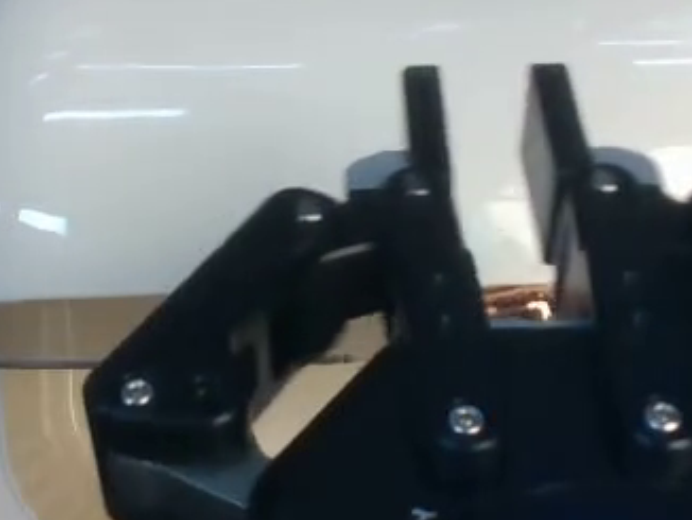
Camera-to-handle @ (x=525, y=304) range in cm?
33 centimeters
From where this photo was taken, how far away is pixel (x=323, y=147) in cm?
35 centimeters
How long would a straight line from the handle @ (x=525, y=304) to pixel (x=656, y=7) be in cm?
10 centimeters
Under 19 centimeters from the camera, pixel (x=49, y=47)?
no
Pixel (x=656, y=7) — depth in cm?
37 centimeters
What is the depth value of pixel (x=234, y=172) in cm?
35 centimeters
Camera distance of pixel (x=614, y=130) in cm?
35 centimeters
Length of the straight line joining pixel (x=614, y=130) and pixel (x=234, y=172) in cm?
10 centimeters
